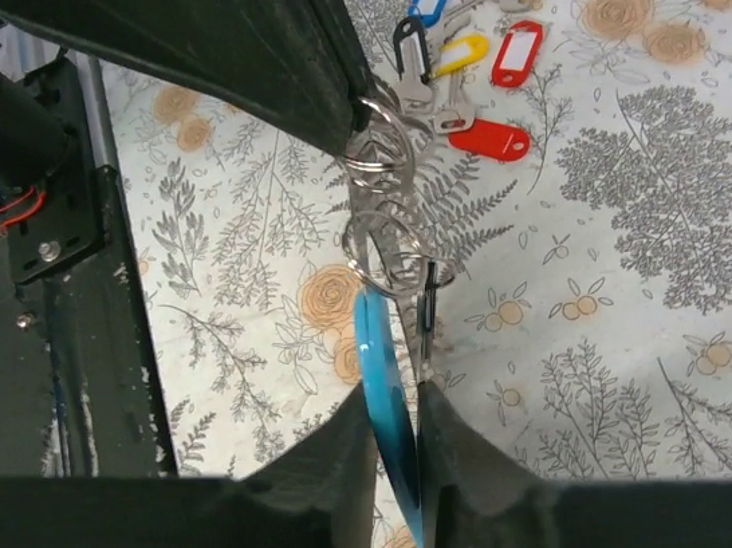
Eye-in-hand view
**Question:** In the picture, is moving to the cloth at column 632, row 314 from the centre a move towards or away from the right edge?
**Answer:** Towards

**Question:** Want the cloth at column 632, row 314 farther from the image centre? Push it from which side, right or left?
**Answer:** Left

